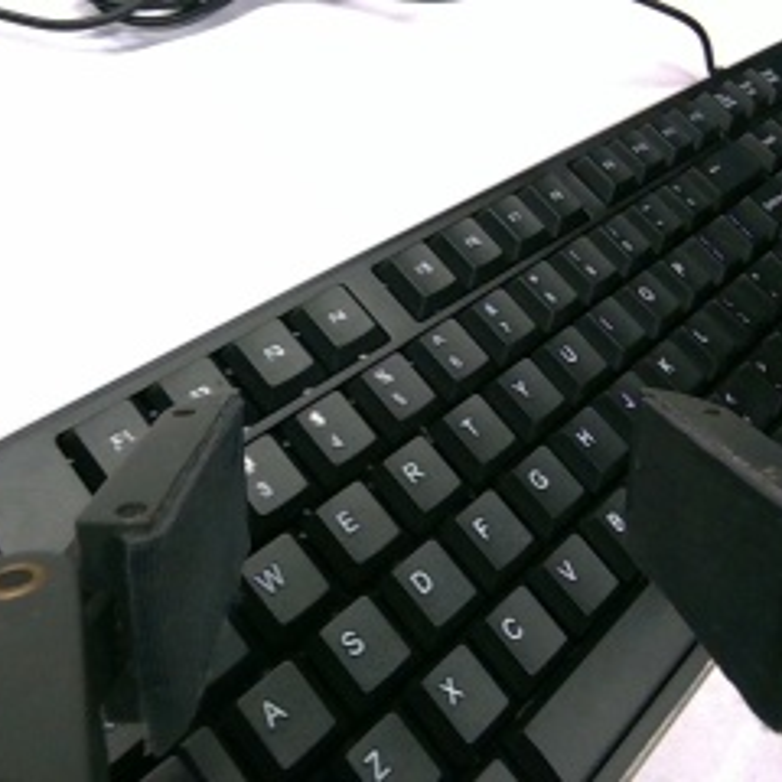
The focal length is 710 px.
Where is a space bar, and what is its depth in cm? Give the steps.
Position in the image: (565, 741)
Edge pixels: (577, 670), (631, 718)
Apparent span = sqrt((631 - 577)^2 + (718 - 670)^2) = 72 px
Physical span ≈ 1.4 cm
Depth = focal length * physical span / apparent span = 710 * 1.4 / 72 = 13.8 cm
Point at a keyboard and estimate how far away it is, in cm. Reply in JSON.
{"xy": [454, 643], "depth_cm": 14.2}
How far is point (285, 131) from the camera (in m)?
0.226
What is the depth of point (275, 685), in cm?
12.5
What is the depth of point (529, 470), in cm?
16.1
